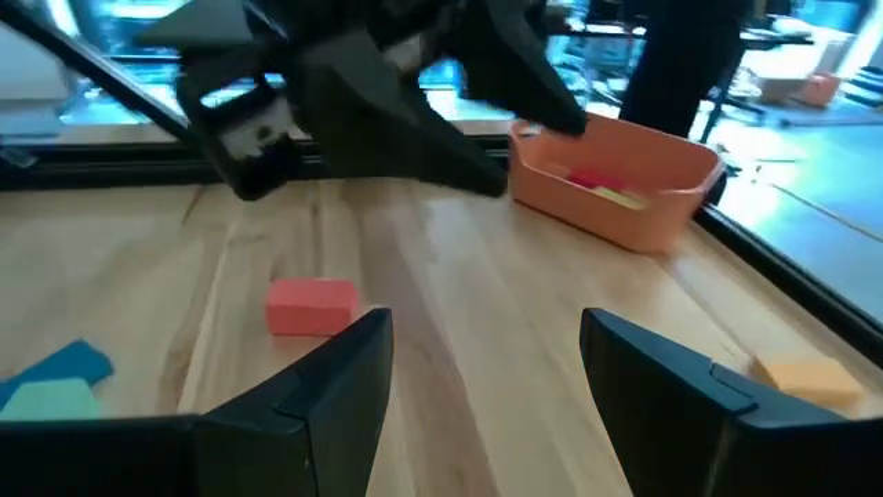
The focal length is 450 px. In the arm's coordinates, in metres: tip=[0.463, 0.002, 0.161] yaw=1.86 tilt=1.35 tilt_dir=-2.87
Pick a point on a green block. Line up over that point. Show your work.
Green block: pixel (60, 399)
Where the gripper would land: below the picture
Gap right in the picture ~ -0.205 m
Gap up in the picture ~ 0.071 m
Picture right, in the arm's axes = (cos(yaw), sin(yaw)) = (cos(1.86), sin(1.86)) = (-0.285, 0.958)
Picture up, in the arm's axes = (-sin(yaw), cos(yaw)) = (-0.958, -0.285)
Move = gap right * picture right + gap up * picture up = -0.205 * (-0.285, 0.958) + 0.071 * (-0.958, -0.285) = (-0.010, -0.217) m
Goal = tip + move = (0.463, 0.002) + (-0.010, -0.217) = (0.453, -0.215) m
Distance to move = sqrt((-0.010)**2 + (-0.217)**2) = 0.217 m
Lined up to begin with (within 0.02 m)? 0.217 >= 0.02, so no
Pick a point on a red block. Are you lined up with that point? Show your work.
Red block: pixel (311, 305)
Where the gripper would land: below the picture
Gap right in the picture ~ -0.097 m
Gap up in the picture ~ 0.156 m
Picture right, in the arm's axes = (cos(yaw), sin(yaw)) = (cos(1.86), sin(1.86)) = (-0.285, 0.958)
Picture up, in the arm's axes = (-sin(yaw), cos(yaw)) = (-0.958, -0.285)
Move = gap right * picture right + gap up * picture up = -0.097 * (-0.285, 0.958) + 0.156 * (-0.958, -0.285) = (-0.122, -0.137) m
Goal = tip + move = (0.463, 0.002) + (-0.122, -0.137) = (0.341, -0.135) m
Distance to move = sqrt((-0.122)**2 + (-0.137)**2) = 0.183 m
Lined up (within 0.02 m)? 0.183 >= 0.02, so no
